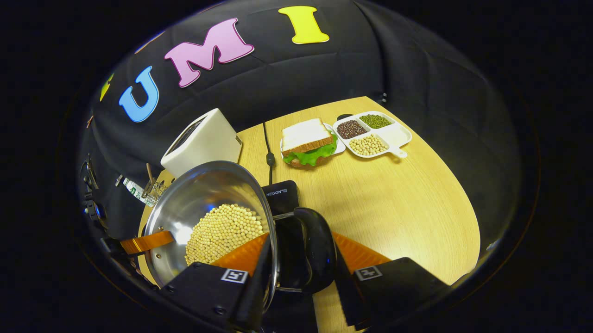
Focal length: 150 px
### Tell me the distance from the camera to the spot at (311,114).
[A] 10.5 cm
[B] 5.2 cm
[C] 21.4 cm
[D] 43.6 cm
D

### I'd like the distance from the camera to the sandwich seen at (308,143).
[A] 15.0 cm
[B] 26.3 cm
B

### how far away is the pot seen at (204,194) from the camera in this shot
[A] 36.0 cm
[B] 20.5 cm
B

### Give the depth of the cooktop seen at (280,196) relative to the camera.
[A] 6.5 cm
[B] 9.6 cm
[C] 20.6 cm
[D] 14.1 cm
C

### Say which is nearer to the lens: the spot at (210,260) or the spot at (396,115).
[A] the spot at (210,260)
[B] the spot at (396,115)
A

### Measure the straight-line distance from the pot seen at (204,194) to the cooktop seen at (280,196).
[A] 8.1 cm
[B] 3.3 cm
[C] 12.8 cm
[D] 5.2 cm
C

